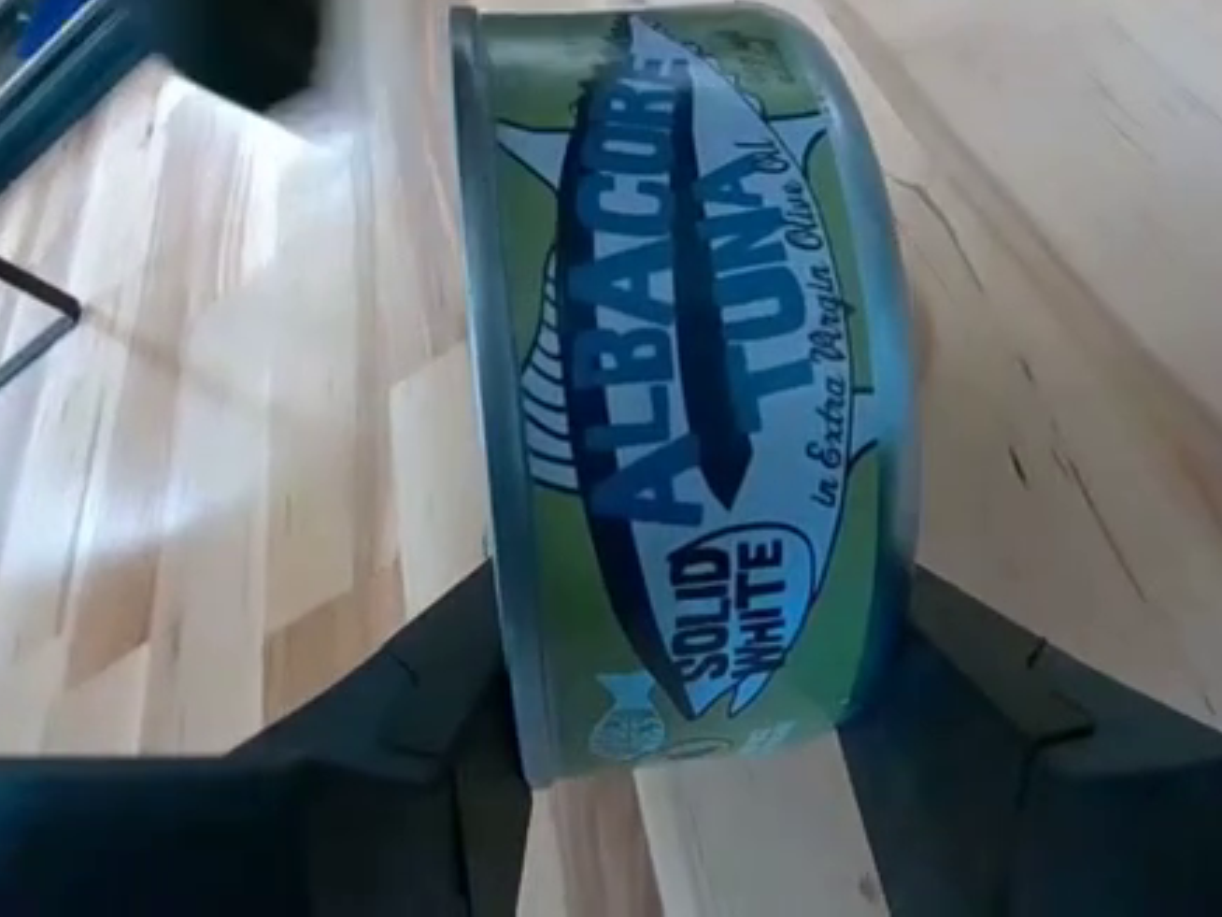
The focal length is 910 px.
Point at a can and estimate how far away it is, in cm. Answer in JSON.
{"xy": [690, 323], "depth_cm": 6.7}
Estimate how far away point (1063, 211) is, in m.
0.15
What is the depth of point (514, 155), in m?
0.07
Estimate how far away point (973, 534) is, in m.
0.13
